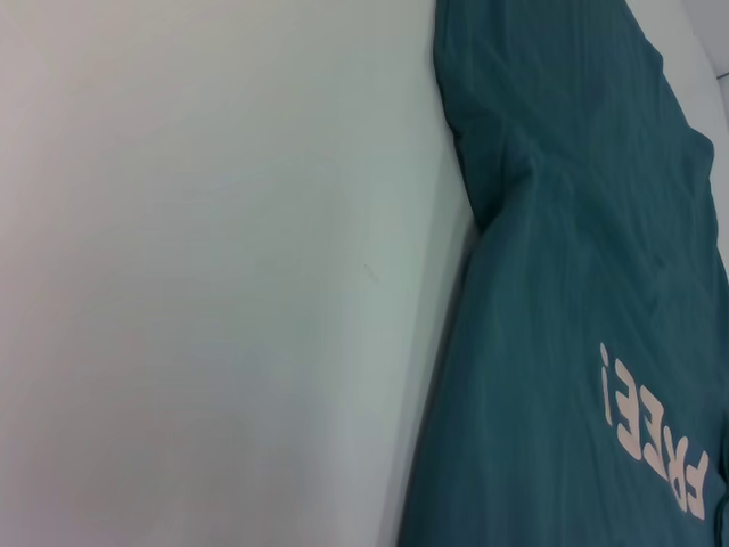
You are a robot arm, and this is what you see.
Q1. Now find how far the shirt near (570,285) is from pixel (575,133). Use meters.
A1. 0.136

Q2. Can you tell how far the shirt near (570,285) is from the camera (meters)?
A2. 0.365

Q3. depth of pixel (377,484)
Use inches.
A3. 8.3

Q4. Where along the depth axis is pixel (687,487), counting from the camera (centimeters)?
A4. 45.4

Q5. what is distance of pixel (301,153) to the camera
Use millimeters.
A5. 223

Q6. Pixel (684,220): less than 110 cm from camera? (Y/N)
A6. Y

